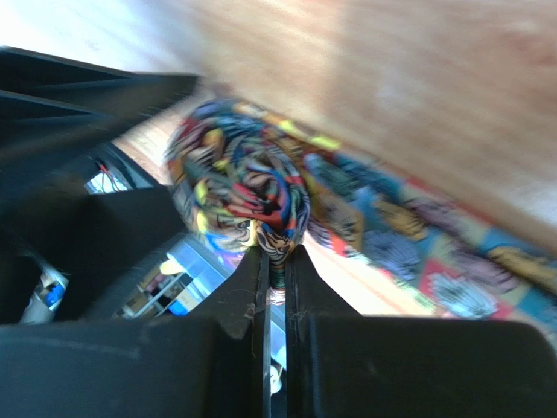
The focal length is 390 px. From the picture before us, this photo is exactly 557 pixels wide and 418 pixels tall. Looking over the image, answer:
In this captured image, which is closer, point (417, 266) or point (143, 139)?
point (417, 266)

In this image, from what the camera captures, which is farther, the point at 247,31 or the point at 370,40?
the point at 247,31

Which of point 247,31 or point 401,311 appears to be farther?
point 401,311

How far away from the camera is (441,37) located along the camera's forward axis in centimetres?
7.0

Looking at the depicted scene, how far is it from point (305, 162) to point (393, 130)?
37 mm

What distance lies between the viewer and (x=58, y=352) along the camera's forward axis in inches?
1.30

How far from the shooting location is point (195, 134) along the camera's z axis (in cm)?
14.5

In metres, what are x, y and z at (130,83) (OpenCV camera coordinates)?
(-0.056, -0.048, 0.147)

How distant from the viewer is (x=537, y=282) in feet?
0.297

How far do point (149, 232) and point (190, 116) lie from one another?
0.067 m

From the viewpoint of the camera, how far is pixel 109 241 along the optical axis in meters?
0.190

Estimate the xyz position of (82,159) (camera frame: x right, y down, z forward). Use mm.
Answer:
(-69, -17, 138)

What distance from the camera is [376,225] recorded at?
0.118m

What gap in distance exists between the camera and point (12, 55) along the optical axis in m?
0.152

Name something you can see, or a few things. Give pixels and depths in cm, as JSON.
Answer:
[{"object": "small roll", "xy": [241, 183], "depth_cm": 12.9}]

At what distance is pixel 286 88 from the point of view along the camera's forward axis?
0.117 m

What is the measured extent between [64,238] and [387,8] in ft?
0.595
